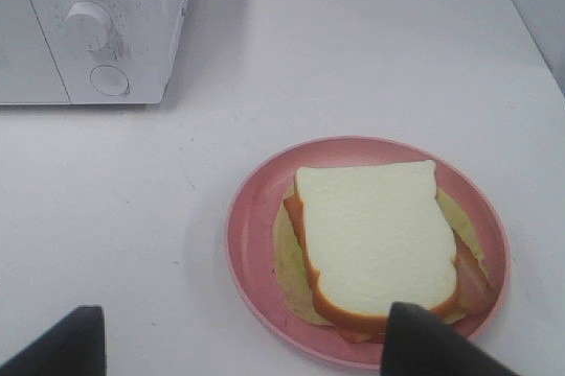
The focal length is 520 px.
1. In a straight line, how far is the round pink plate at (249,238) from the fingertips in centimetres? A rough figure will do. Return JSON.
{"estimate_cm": 30}
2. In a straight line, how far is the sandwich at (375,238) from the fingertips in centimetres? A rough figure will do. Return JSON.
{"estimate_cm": 27}
